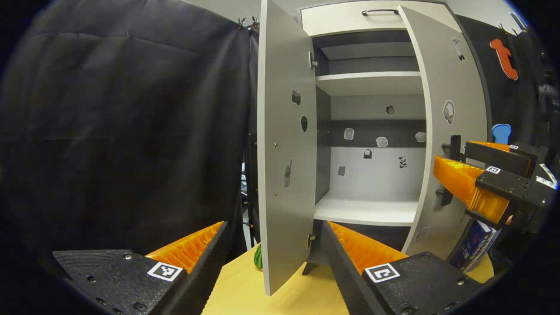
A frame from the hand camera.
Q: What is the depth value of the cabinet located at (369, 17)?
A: Approx. 344 millimeters.
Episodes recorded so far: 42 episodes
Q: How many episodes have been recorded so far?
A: 42 episodes
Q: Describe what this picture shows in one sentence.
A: A wide-angle camera view shows a pale cabinet with its doors open and empty shelves inside, beside a black curtain, with orange and black gripper fingers in the foreground.
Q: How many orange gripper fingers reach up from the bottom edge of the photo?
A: There are two orange fingers at the bottom edge.
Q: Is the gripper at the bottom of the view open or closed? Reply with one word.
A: Open
